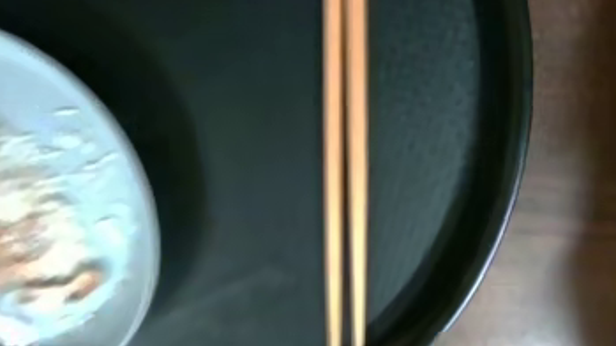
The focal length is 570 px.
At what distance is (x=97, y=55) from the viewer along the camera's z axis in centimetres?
25.8

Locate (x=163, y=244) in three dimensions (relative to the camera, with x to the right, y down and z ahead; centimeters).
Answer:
(-7.1, 3.5, 28.0)

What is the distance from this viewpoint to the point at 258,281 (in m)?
0.280

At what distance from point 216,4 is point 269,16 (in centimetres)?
2.3

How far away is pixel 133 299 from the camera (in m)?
0.278

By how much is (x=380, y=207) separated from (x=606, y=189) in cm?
10.0

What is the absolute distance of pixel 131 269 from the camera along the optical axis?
27.9 cm

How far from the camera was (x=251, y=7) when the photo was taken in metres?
0.244

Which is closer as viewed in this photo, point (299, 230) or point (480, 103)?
point (480, 103)

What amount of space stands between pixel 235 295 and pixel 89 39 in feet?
0.450

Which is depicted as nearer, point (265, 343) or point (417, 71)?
point (417, 71)

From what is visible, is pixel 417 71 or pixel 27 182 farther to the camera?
pixel 27 182

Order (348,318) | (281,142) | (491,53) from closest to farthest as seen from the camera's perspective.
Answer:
(491,53), (281,142), (348,318)

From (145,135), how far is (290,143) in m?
0.067

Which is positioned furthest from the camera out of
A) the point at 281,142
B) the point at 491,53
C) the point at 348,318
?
the point at 348,318

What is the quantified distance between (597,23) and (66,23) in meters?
0.225

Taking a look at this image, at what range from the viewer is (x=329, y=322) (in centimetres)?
28.2

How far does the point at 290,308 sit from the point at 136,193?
3.64 inches

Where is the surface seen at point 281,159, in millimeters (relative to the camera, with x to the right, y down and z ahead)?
(-12, -6, 262)

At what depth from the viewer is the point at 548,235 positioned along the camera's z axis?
26.1cm

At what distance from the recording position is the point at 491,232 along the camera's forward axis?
0.246 metres

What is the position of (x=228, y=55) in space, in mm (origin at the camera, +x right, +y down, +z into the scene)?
(-34, -51, 251)

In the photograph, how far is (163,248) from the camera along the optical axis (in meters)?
0.281
